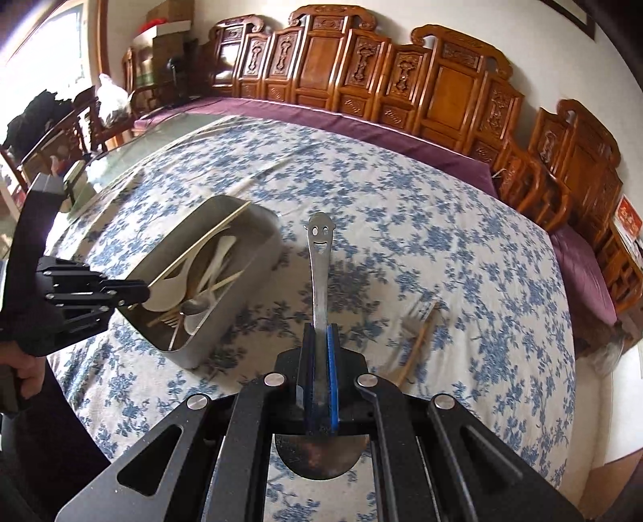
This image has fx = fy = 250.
What is the depth value of the smiley-face handle seen at (319, 261)?
=> Approximately 14.7 cm
Depth estimate for the tray seen at (241, 280), please.
=> Approximately 24.1 cm
Estimate the distance between the camera and pixel (299, 204).
=> Approximately 39.5 cm
